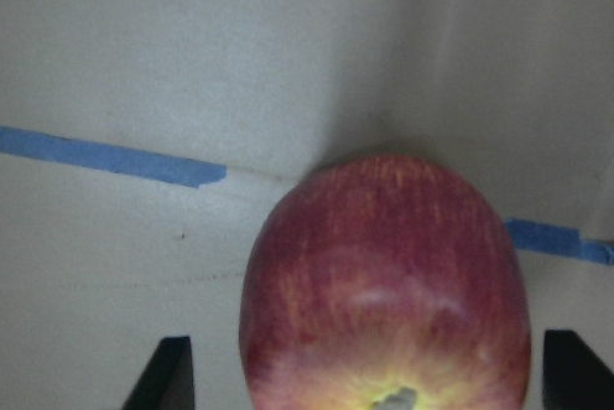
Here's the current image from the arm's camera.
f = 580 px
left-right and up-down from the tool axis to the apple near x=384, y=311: 0.1 cm right; 2.6 cm up
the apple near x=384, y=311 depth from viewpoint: 12.0 cm
